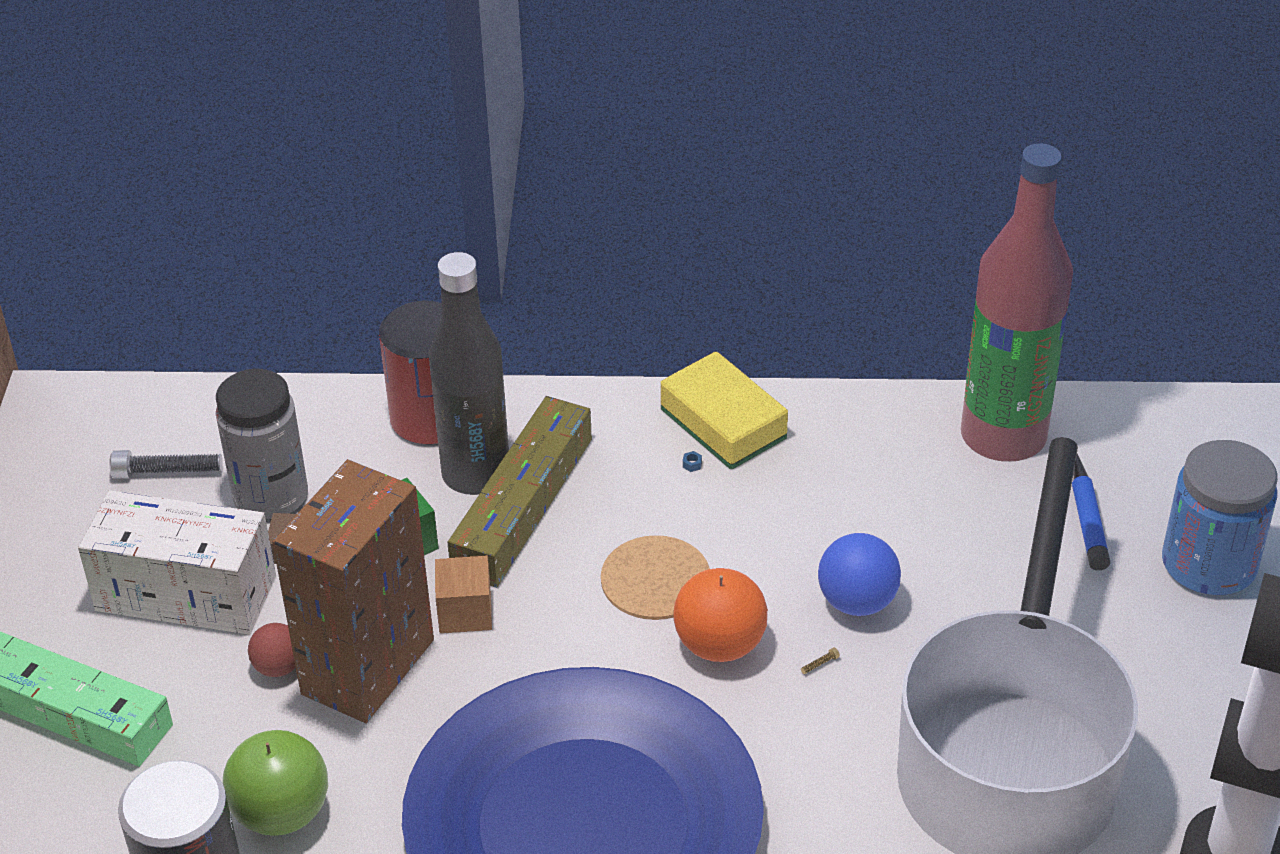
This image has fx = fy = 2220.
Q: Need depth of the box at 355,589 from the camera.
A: It's 163cm away.
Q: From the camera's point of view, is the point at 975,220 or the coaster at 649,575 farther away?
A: The point at 975,220.
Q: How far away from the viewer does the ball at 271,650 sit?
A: Depth: 173cm.
